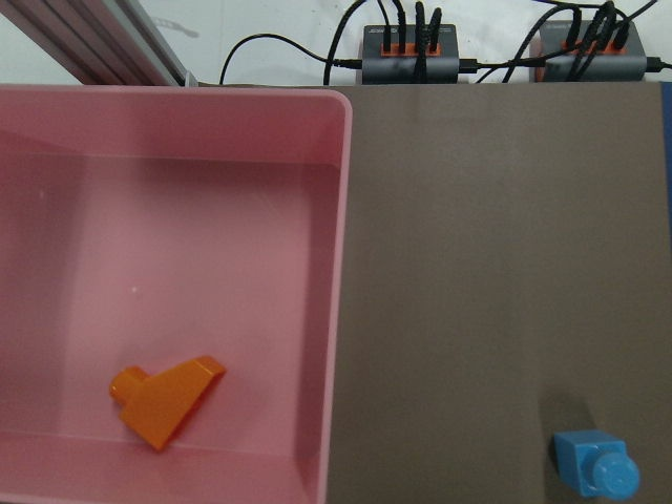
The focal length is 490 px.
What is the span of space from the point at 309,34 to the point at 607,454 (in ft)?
1.53

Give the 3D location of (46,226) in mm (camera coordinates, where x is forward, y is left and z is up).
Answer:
(386, 232, 19)

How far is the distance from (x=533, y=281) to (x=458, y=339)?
70mm

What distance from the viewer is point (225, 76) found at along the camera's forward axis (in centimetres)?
51.8

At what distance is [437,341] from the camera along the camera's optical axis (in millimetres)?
354

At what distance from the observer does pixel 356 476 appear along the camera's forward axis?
342 mm

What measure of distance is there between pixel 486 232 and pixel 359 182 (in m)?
0.10

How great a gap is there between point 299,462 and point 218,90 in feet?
0.83

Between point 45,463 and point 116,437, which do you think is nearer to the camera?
point 45,463

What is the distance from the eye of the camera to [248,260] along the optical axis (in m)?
0.37

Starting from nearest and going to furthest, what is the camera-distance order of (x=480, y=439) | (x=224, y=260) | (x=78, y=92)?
(x=78, y=92)
(x=480, y=439)
(x=224, y=260)

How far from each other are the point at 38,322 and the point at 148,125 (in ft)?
0.58

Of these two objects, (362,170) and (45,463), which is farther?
(362,170)

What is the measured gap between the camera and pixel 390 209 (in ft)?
1.22

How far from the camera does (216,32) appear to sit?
1.740 feet

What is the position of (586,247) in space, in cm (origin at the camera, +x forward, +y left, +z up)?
(35.9, -18.4, 0.2)

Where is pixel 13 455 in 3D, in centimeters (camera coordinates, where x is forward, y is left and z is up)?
(31.9, 21.4, -13.5)

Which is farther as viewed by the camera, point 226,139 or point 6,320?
point 6,320

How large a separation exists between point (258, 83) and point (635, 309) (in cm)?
40.4

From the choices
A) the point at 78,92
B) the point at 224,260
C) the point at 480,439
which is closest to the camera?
the point at 78,92

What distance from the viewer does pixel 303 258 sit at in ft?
1.21

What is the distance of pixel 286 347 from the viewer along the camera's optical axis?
1.178ft

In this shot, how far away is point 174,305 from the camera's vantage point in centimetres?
36.9
